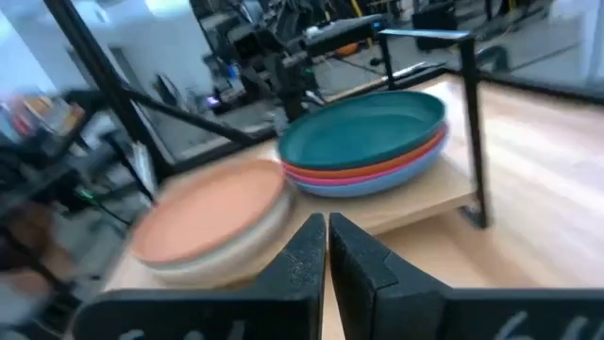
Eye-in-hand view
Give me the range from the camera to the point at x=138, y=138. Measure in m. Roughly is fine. 0.72 meters
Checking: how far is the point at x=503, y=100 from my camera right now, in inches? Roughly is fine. 20 inches
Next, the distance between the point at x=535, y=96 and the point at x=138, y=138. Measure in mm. 794 millimeters
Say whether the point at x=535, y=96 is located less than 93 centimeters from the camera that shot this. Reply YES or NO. YES
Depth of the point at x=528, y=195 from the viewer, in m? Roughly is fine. 0.30 meters
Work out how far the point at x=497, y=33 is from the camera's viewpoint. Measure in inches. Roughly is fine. 139 inches
